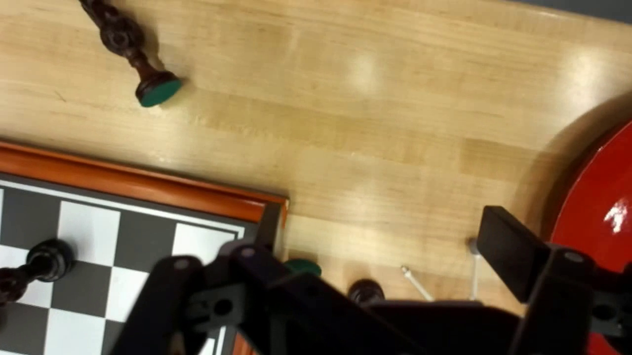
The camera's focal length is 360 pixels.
The spot at (x=265, y=107) is how far from the camera? A rough figure will do.
10 inches
Find the distance between the spot at (x=463, y=114) and the camera. A rough figure will do.
10 inches
In three-dimensional space, how far apart are the spot at (x=367, y=88) and the spot at (x=155, y=130)? A rough figure will do.
6 inches
What's the distance from my viewpoint to the spot at (x=222, y=88)? A rough figure will do.
10 inches
How much distance separates the camera from the spot at (x=367, y=88)? A rough figure will do.
10 inches
Compute the depth of the spot at (x=415, y=101) in camera coordinates. A rough figure will do.
10 inches
From this vantage point, how far off is the spot at (x=475, y=234)? A rough figure will do.
11 inches
